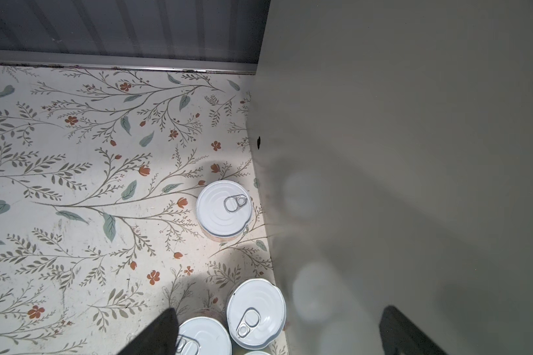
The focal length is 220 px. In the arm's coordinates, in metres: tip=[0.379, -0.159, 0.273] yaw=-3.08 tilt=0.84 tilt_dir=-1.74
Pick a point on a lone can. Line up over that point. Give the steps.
Lone can: at (224, 208)
Where the gripper would land: (238, 294)
Error right in the image ≈ -0.025 m
Error up in the image ≈ 0.102 m
Image right, in the arm's axes = (cos(yaw), sin(yaw)) = (cos(-3.08), sin(-3.08)) = (-0.998, -0.062)
Image up, in the arm's axes = (-sin(yaw), cos(yaw)) = (0.062, -0.998)
Move = error right × image right + error up × image up = -0.025 × (-0.998, -0.062) + 0.102 × (0.062, -0.998) = (0.031, -0.100) m
Goal = tip + move = (0.379, -0.159) + (0.031, -0.100) = (0.410, -0.259) m
Distance to move = √(0.031² + (-0.100)²) = 0.105 m
Lined up already (within 0.02 m)? 0.105 ≥ 0.02, so no
